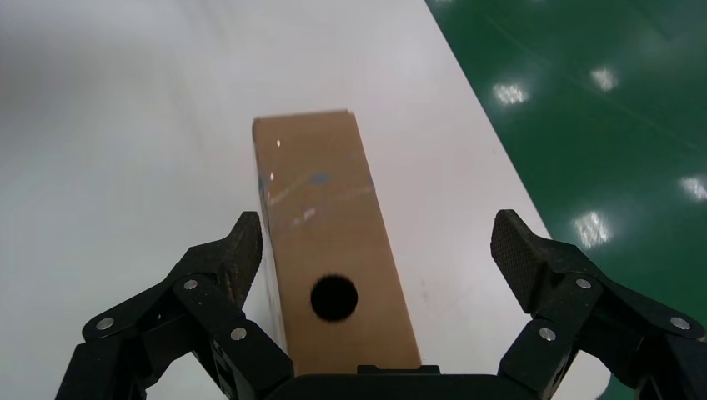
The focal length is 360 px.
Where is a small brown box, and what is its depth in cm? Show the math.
Pixel: (325, 227)
Edge pixels: (275, 254), (386, 234)
Span in the image = √((386 - 275)² + (254 - 234)²) = 113 px
Actual span ≈ 4.9 cm
Distance from the camera = focal length × actual span / span in the image = 360 × 4.9 / 113 = 15.6 cm
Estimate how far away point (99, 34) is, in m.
0.408
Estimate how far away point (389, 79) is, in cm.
43.8
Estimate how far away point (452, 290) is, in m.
0.353
